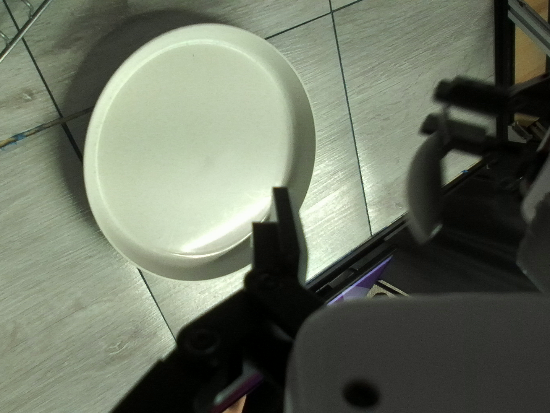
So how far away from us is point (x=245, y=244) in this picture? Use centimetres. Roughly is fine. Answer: About 47 cm.
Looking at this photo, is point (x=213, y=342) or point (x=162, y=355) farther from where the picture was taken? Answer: Point (x=162, y=355).
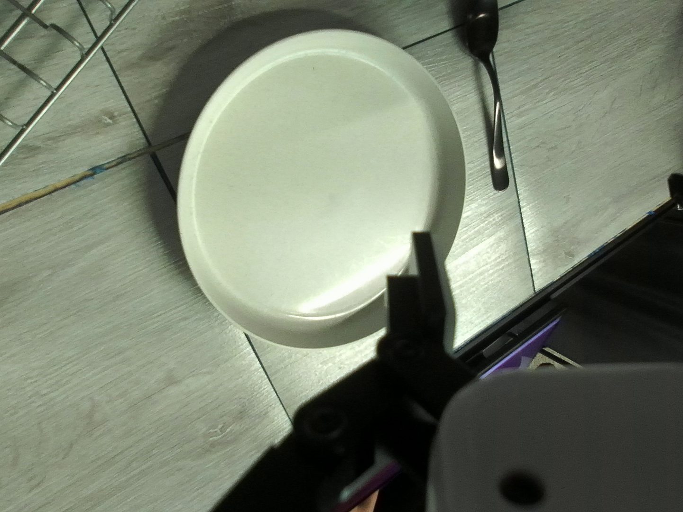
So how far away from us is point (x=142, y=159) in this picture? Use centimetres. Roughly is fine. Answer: About 35 cm.
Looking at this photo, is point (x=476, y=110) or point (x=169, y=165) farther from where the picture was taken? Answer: Point (x=476, y=110).
